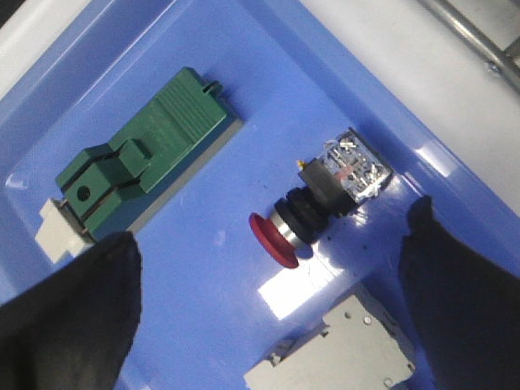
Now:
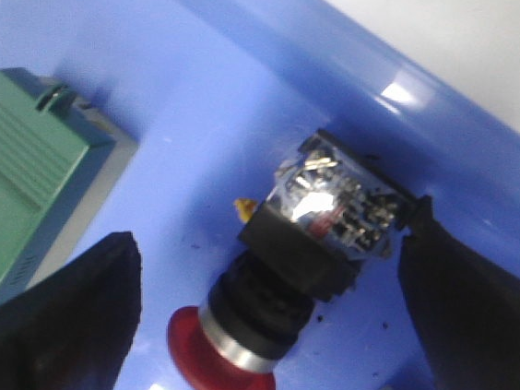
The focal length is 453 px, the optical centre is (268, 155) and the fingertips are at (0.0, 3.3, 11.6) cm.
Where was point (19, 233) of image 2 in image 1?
[179, 154]
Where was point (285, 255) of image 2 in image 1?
[321, 187]
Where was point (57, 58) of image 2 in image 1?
[209, 66]
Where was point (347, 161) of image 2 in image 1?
[361, 146]
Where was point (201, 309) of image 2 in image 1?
[269, 211]
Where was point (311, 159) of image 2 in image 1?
[343, 141]
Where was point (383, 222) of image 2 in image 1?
[373, 179]
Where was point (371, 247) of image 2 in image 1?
[364, 189]
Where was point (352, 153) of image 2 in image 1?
[364, 142]
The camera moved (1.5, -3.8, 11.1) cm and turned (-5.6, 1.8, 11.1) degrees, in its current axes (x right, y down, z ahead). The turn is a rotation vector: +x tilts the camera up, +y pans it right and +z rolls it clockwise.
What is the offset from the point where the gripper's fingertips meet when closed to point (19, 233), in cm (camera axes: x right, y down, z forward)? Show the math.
Match in image 1: (179, 154)
Lens distortion: small
Corrected for the turn = (179, 154) rotated by (5.6, -1.8, -11.1) degrees = (161, 128)
Disparity in x = 161 - 19 = 142 px
Pixels from centre = 161 - 268 = -107 px
Depth = (focal length * move right - pixels from centre * move ahead) / disparity = (453 * 1.5 - (-107) * 11.1) / 142 = (679.5 - (-1187.7)) / 142 = 1867.2 / 142 = 13.1 cm
Right of the camera = (x - centre x) * depth / focal length = (19 - 268) * 13.1 / 453 = -7.2 cm
Down from the camera = (y - centre y) * depth / focal length = (233 - 155) * 13.1 / 453 = 2.3 cm
Offset = (right, down, depth) - fingertips = (-7.2, 2.3, 13.1) - (0.0, 3.3, 11.6) = (-7.2, -1.0, 1.5) cm
If I closed now, would that point be between the fingertips? no
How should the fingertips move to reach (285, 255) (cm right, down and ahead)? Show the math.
Match in image 1: (321, 187)
Lens distortion: small
Corrected for the turn = (321, 187) rotated by (5.6, -1.8, -11.1) degrees = (308, 134)
Disparity in y = 134 - 255 = -121 px
Pixels from centre = 134 - 155 = -21 px
Depth = (focal length * move down - pixels from centre * move ahead) / disparity = (453 * (-3.8) - (-21) * 11.1) / (-121) = (-1721.4 - (-233.1)) / (-121) = -1488.3 / (-121) = 12.3 cm
Right of the camera = (x - centre x) * depth / focal length = (285 - 268) * 12.3 / 453 = 0.5 cm
Down from the camera = (y - centre y) * depth / focal length = (255 - 155) * 12.3 / 453 = 2.7 cm
Offset = (right, down, depth) - fingertips = (0.5, 2.7, 12.3) - (0.0, 3.3, 11.6) = (0.5, -0.6, 0.7) cm
If I closed now, would that point be between the fingertips? maybe
